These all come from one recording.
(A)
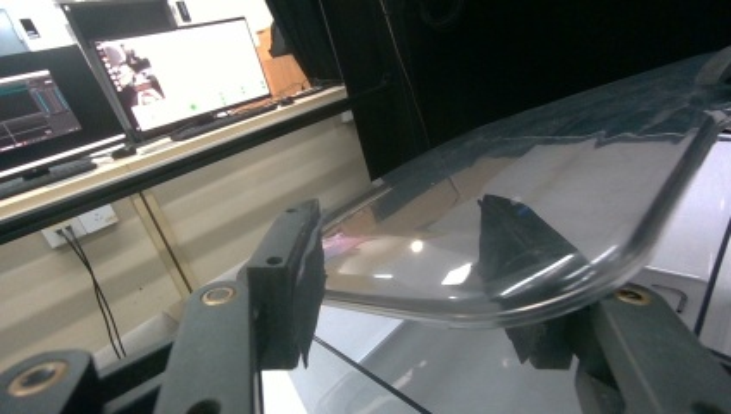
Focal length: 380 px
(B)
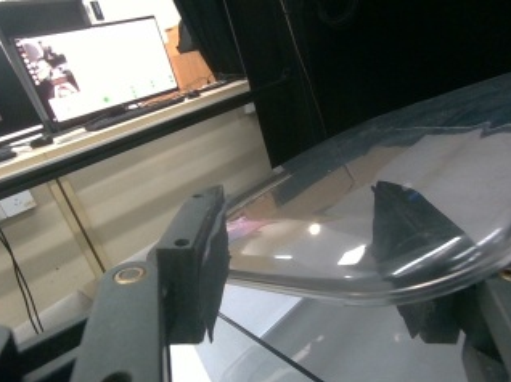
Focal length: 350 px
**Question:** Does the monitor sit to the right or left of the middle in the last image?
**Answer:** Left

